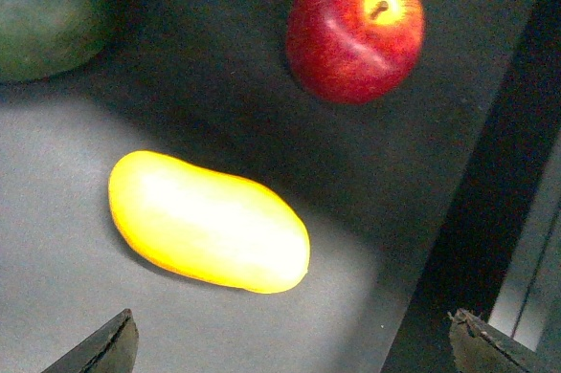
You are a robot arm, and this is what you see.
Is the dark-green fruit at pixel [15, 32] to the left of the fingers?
yes
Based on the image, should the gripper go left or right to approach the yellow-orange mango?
left
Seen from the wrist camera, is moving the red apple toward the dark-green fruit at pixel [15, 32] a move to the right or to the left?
left
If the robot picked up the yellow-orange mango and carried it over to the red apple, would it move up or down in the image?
up
